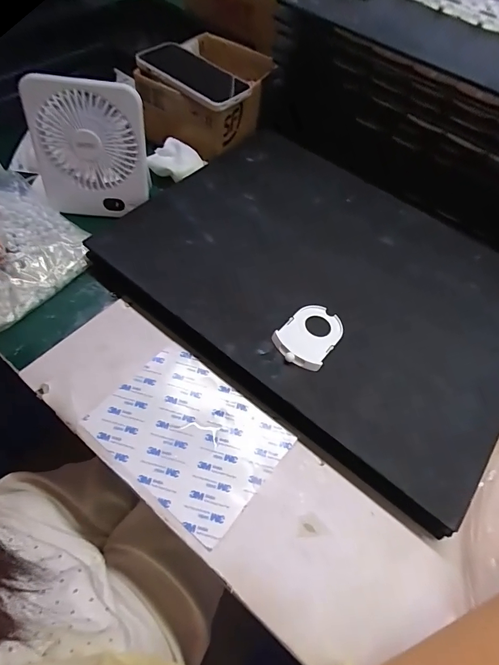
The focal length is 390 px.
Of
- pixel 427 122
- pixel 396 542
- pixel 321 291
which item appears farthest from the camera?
pixel 427 122

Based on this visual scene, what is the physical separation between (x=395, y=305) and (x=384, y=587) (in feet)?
0.925

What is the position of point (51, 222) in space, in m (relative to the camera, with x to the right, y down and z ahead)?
(-0.258, -0.144, 0.509)

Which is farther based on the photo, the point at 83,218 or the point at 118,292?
the point at 83,218

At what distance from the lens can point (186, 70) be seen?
625 mm

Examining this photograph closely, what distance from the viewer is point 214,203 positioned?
1.774 ft

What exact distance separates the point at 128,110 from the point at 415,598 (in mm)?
574

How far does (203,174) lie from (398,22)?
33.6 cm

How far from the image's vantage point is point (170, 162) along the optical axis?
23.54 inches

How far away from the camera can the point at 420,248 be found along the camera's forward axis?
50.4 cm

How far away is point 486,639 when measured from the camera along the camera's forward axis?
10.50 inches

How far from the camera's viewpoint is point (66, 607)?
395mm

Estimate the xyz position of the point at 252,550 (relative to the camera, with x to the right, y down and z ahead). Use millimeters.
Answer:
(2, 193, 345)

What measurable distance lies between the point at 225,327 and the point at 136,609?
0.341m

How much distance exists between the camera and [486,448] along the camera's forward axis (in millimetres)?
376

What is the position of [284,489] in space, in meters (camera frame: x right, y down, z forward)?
(0.034, 0.151, 0.375)

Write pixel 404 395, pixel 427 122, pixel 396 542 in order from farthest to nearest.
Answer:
pixel 427 122 → pixel 404 395 → pixel 396 542

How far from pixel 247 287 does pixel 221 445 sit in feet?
0.594

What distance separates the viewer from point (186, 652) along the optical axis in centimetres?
46.2

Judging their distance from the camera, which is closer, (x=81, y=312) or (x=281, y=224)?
(x=81, y=312)

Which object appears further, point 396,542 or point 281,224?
point 281,224

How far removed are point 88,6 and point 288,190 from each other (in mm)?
505

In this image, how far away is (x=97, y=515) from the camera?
52.6 cm
